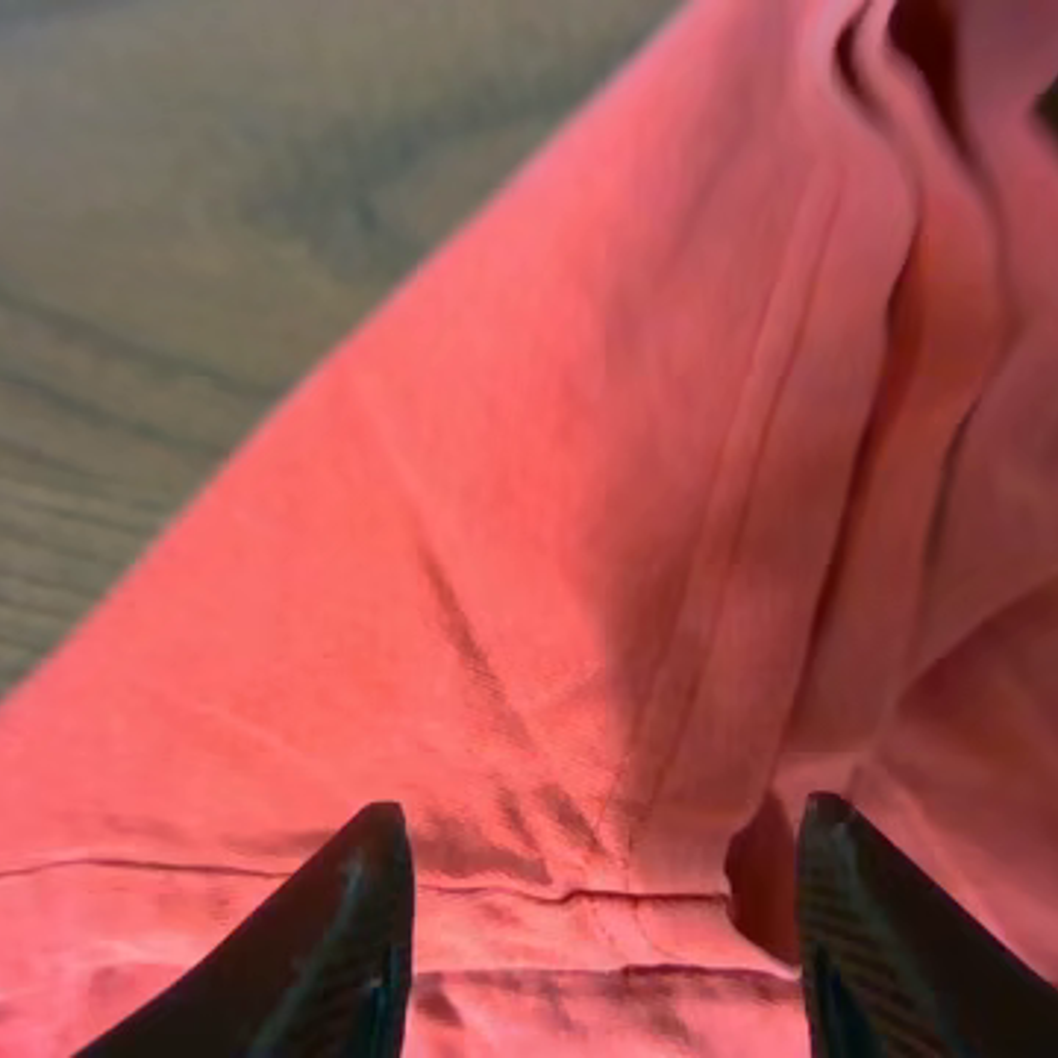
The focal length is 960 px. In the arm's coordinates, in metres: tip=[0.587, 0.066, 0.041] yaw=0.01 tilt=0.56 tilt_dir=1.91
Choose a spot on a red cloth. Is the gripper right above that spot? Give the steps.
Red cloth: pixel (718, 524)
Spot straight below the gripper: (639, 818)
Offset right in the image: about 0.009 m
Offset up in the image: about 0.038 m
Image right, in the arm's axes = (cos(yaw), sin(yaw)) = (cos(0.01), sin(0.01)) = (1.000, 0.010)
Image up, in the arm's axes = (-sin(yaw), cos(yaw)) = (-0.010, 1.000)
Move = offset right * image right + offset up * image up = 0.009 * (1.000, 0.010) + 0.038 * (-0.010, 1.000) = (0.009, 0.038) m
New position = tip + move = (0.587, 0.066) + (0.009, 0.038) = (0.596, 0.104) m
Distance to move = sqrt(0.009^2 + 0.038^2) = 0.039 m
Lined up (within 0.02 m)? 0.039 >= 0.02, so no
